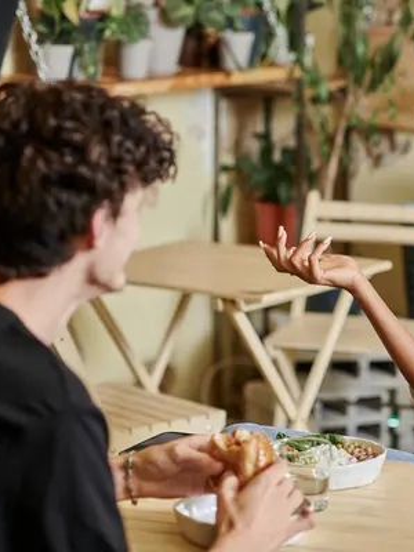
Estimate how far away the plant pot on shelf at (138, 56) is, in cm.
399.8
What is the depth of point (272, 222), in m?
4.82
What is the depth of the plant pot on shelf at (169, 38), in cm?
417.2
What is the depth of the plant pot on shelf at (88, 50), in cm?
379.5
